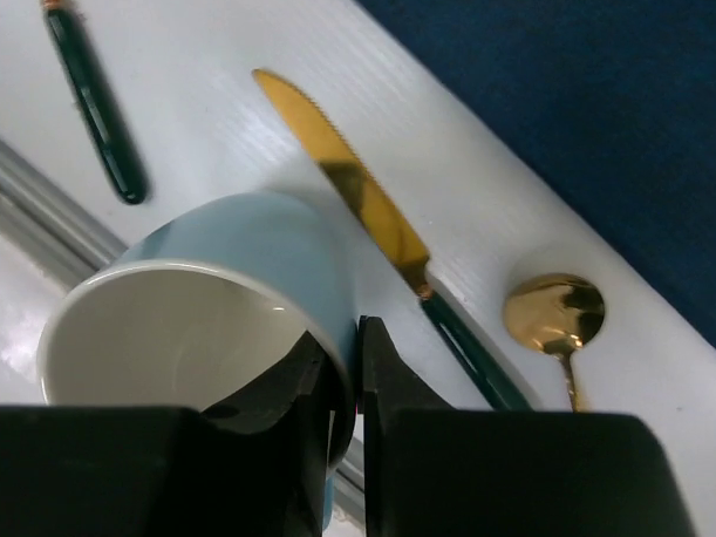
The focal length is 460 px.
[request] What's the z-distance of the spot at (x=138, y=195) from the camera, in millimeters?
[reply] Roughly 218 millimeters.
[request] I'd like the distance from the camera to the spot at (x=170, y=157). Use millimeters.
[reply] 212 millimeters.
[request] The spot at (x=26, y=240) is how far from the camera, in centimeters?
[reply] Depth: 25.3 centimeters.
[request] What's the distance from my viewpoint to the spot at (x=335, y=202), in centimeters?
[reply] Looks like 20.0 centimeters.
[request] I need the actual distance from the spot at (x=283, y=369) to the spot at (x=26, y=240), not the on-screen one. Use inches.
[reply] About 9.0 inches apart.
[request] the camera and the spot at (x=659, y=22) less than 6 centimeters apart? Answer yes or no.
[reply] no
